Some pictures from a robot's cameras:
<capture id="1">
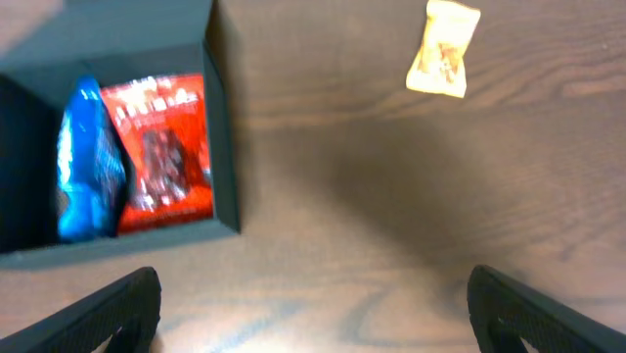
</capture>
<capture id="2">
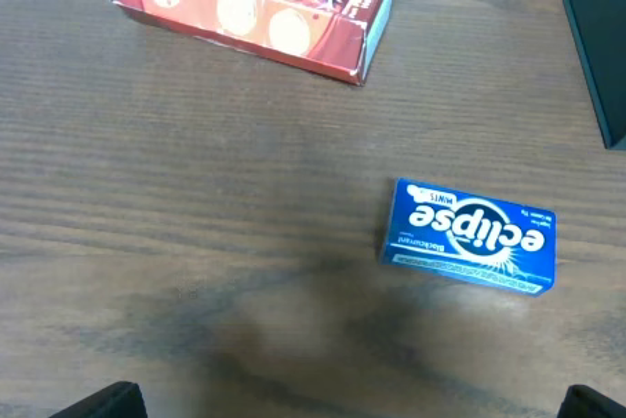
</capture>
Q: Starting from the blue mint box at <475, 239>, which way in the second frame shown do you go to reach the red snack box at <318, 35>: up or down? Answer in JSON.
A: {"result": "up"}
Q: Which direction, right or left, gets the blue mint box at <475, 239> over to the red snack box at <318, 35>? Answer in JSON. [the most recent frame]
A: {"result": "left"}
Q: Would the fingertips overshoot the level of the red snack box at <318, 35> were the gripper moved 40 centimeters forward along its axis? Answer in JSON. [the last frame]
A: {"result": true}
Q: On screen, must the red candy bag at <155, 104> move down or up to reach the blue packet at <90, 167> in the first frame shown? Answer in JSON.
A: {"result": "down"}
